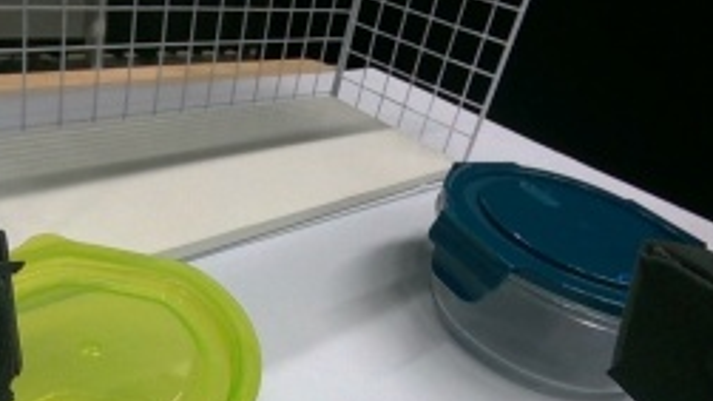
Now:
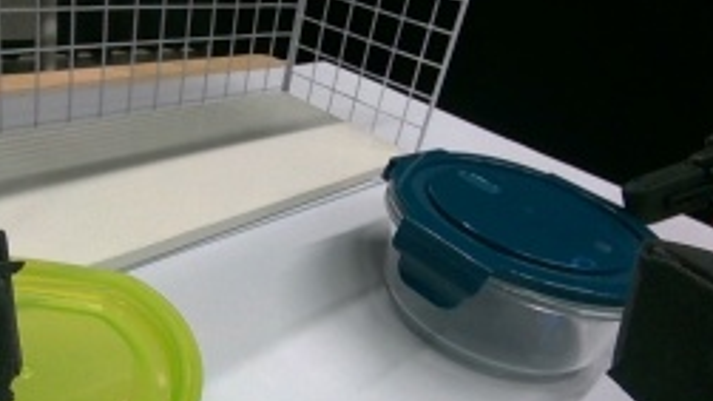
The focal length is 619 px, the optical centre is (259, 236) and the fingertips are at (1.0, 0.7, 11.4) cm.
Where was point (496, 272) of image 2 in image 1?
[545, 282]
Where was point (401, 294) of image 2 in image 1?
[446, 301]
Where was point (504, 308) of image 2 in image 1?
[553, 322]
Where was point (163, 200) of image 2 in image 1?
[216, 196]
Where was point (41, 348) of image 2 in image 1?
[104, 330]
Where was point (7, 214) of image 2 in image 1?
[69, 203]
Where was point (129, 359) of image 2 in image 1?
[189, 345]
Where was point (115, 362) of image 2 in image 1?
[176, 347]
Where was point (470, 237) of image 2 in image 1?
[520, 248]
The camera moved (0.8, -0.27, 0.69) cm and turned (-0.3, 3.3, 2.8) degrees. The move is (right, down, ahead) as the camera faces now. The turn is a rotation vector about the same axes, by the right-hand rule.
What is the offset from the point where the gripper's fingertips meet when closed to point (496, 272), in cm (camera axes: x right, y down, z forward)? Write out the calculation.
Match in image 1: (545, 282)
Lens distortion: small, but there's too little parallax to triangulate reliably
Estimated depth ~ 26.9 cm
Right of the camera = (x - centre x) * depth / focal length = (496 - 259) * 26.9 / 619 = 10.3 cm
Down from the camera = (y - centre y) * depth / focal length = (272 - 236) * 26.9 / 619 = 1.6 cm
From the fingertips = (right, down, depth) - fingertips = (10.3, 1.6, 26.9) - (1.0, 0.7, 11.4) = (9.3, 0.9, 15.5) cm
If I closed now, would that point be between the fingertips? no
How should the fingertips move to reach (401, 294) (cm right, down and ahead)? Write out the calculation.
Match in image 1: (446, 301)
Lens distortion: small
With the camera's turn undone = (446, 301) rotated by (0.3, -3.3, -2.8) degrees = (410, 289)
Disparity in x = 410 - 401 = 9 px, too small to triangulate
Estimated depth ~ 33.3 cm
Right of the camera = (x - centre x) * depth / focal length = (401 - 259) * 33.3 / 619 = 7.6 cm
Down from the camera = (y - centre y) * depth / focal length = (294 - 236) * 33.3 / 619 = 3.1 cm
From the fingertips = (right, down, depth) - fingertips = (7.6, 3.1, 33.3) - (1.0, 0.7, 11.4) = (6.6, 2.4, 21.9) cm
If I closed now, would that point be between the fingertips? no
